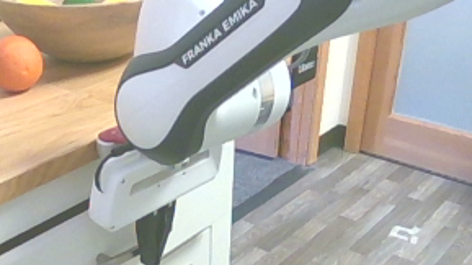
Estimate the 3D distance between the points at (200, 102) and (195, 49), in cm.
4.1
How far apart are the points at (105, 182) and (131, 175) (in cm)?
3.0
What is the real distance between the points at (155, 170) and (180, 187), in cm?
5.8
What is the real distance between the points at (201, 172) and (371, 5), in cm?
37.9
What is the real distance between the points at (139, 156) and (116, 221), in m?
0.08
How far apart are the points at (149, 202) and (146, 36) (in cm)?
19.1
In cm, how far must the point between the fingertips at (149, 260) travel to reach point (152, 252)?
2.8
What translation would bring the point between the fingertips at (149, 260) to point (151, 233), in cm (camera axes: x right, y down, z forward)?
0.3, -3.9, -4.7
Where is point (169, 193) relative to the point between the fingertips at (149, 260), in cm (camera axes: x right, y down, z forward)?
2.4, -8.7, -6.9
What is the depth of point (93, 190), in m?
0.69
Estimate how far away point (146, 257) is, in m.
0.81
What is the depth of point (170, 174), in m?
0.74
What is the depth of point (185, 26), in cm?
62.2
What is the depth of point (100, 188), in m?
0.68
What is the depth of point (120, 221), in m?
0.71
